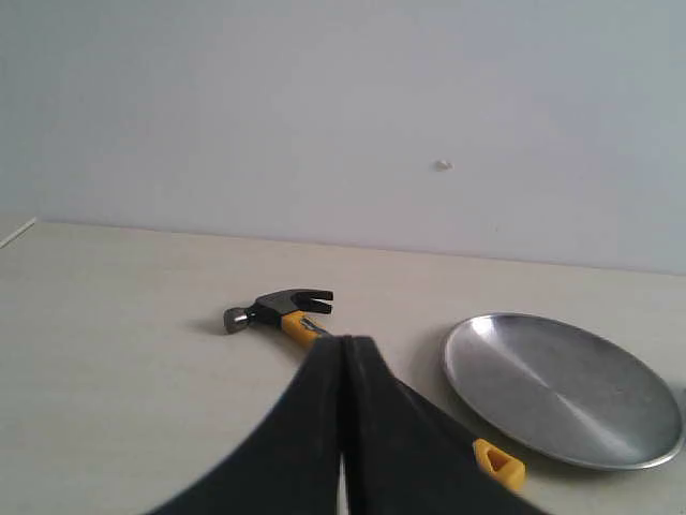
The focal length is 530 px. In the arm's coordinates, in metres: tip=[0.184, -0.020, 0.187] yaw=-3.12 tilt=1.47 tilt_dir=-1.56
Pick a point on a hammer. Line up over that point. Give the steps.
Hammer: pixel (281, 311)
Spot straight below the gripper: below the picture
Gap right in the picture: about -0.038 m
Gap up in the picture: about 0.330 m
Picture right, in the arm's axes = (cos(yaw), sin(yaw)) = (cos(-3.12), sin(-3.12)) = (-1.000, -0.022)
Picture up, in the arm's axes = (-sin(yaw), cos(yaw)) = (0.022, -1.000)
Move = gap right * picture right + gap up * picture up = -0.038 * (-1.000, -0.022) + 0.330 * (0.022, -1.000) = (0.045, -0.329) m
New position = tip + move = (0.184, -0.020) + (0.045, -0.329) = (0.229, -0.349) m
Distance to move = sqrt(0.045^2 + (-0.329)^2) = 0.332 m
Lined up already (within 0.02 m)? 0.332 >= 0.02, so no
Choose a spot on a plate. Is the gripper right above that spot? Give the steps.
Plate: pixel (560, 387)
Spot straight below the gripper: below the picture
Gap right in the picture: about 0.218 m
Gap up in the picture: about 0.270 m
Picture right, in the arm's axes = (cos(yaw), sin(yaw)) = (cos(-3.12), sin(-3.12)) = (-1.000, -0.022)
Picture up, in the arm's axes = (-sin(yaw), cos(yaw)) = (0.022, -1.000)
Move = gap right * picture right + gap up * picture up = 0.218 * (-1.000, -0.022) + 0.270 * (0.022, -1.000) = (-0.212, -0.275) m
New position = tip + move = (0.184, -0.020) + (-0.212, -0.275) = (-0.028, -0.295) m
Distance to move = sqrt((-0.212)^2 + (-0.275)^2) = 0.347 m
Lined up (within 0.02 m)? 0.347 >= 0.02, so no
